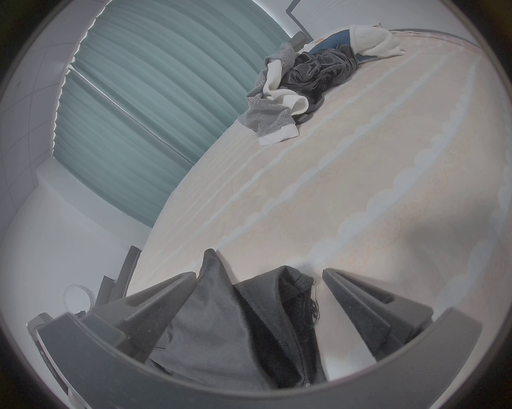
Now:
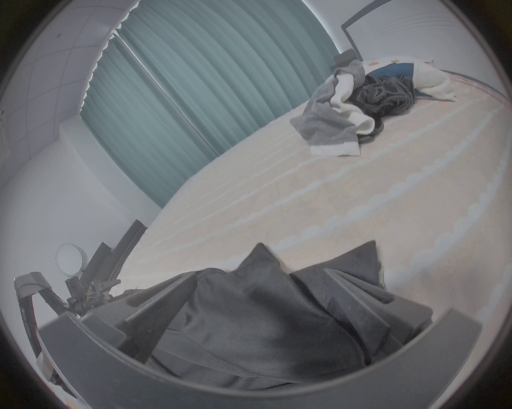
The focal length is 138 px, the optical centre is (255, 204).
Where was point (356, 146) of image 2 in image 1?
[293, 127]
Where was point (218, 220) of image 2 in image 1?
[191, 226]
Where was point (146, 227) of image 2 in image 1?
[140, 250]
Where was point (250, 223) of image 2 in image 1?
[212, 222]
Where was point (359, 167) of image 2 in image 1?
[295, 148]
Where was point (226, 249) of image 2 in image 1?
[196, 250]
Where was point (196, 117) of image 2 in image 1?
[165, 132]
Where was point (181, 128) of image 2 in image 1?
[152, 146]
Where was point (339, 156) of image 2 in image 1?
[280, 141]
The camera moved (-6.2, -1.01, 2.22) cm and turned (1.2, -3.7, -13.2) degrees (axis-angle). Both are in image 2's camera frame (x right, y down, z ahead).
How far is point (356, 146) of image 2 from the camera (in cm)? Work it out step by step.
Match in image 1: (293, 127)
Lens distortion: too large to triangulate
Depth ≈ 18.8 cm
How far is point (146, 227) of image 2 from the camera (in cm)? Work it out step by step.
Match in image 1: (140, 250)
Lens distortion: too large to triangulate
Depth ≈ 198.1 cm
